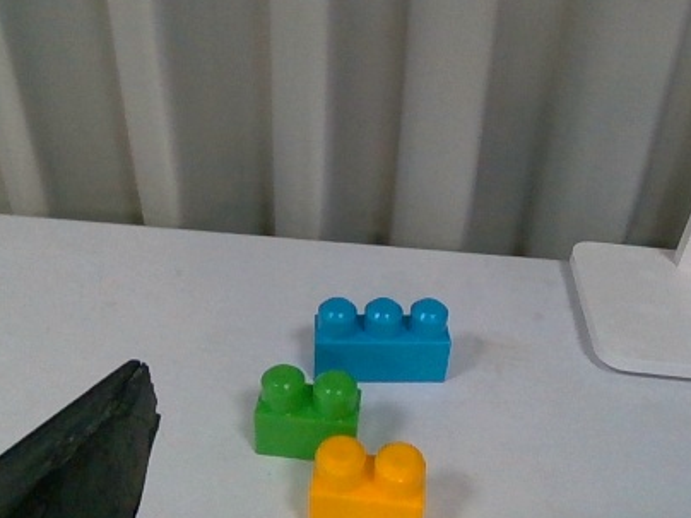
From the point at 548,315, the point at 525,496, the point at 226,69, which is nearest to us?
the point at 525,496

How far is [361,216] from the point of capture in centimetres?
72.9

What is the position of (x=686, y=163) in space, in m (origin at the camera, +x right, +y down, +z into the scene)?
(0.333, -0.094, 0.654)

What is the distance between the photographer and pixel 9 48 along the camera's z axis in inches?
24.94

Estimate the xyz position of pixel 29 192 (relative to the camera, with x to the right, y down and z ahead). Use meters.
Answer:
(-0.329, -0.070, 0.719)

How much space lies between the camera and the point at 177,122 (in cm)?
65.7

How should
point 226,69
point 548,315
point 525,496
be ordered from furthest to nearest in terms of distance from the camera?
1. point 226,69
2. point 548,315
3. point 525,496

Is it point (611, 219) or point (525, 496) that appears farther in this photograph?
point (611, 219)

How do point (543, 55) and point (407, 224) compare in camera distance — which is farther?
point (407, 224)

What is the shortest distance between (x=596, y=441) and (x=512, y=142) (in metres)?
0.316

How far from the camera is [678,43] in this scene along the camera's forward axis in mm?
575

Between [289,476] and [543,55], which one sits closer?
[289,476]

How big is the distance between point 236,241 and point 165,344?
0.516 feet

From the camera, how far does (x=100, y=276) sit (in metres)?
0.601

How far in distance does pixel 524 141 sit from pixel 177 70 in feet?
1.108

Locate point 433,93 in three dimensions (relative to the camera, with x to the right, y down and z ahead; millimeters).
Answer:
(80, -151, 619)

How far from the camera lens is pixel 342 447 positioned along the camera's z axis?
36.9 cm

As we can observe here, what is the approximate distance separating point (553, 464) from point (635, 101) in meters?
0.344

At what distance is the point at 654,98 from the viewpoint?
59.9 cm

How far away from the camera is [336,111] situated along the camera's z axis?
0.645m

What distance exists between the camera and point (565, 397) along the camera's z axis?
493mm

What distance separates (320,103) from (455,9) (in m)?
0.145

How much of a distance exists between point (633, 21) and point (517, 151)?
15.8cm
